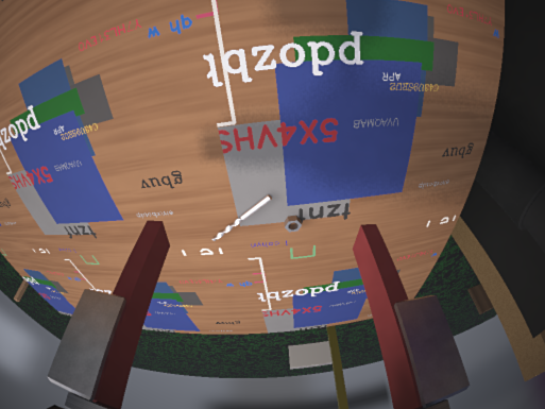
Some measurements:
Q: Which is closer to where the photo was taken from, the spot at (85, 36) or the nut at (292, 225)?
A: spot at (85, 36)
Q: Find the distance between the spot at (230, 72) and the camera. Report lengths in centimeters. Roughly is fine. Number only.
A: 14
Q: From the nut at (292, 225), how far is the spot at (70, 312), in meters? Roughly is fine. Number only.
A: 0.51
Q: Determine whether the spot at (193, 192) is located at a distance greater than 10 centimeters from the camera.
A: yes
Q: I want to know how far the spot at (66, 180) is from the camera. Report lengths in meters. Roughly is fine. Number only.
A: 0.18
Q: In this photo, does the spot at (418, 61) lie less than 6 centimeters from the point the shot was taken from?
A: no
